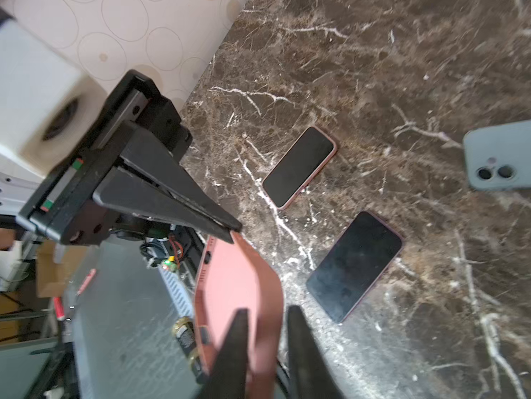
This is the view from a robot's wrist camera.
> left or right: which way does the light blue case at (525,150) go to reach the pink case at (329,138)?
left
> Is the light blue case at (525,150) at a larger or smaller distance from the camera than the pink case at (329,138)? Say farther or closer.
closer
